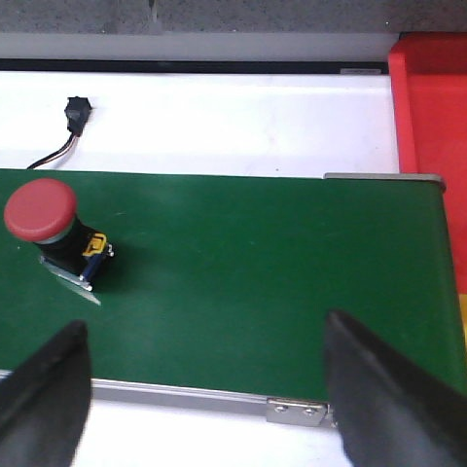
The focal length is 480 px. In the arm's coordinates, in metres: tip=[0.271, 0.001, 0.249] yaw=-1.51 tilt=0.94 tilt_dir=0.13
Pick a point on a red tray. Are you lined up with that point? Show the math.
Red tray: pixel (457, 146)
Going straight down, the gripper lands at: (242, 452)
Offset right in the image ≈ 0.191 m
Offset up in the image ≈ 0.236 m
Image right, in the arm's axes = (cos(yaw), sin(yaw)) = (cos(-1.51), sin(-1.51)) = (0.061, -0.998)
Image up, in the arm's axes = (-sin(yaw), cos(yaw)) = (0.998, 0.061)
Move = offset right × image right + offset up × image up = 0.191 × (0.061, -0.998) + 0.236 × (0.998, 0.061) = (0.247, -0.176) m
Goal = tip + move = (0.271, 0.001) + (0.247, -0.176) = (0.518, -0.175) m
Distance to move = √(0.247² + (-0.176)²) = 0.303 m
Lined up (within 0.02 m)? 0.303 ≥ 0.02, so no
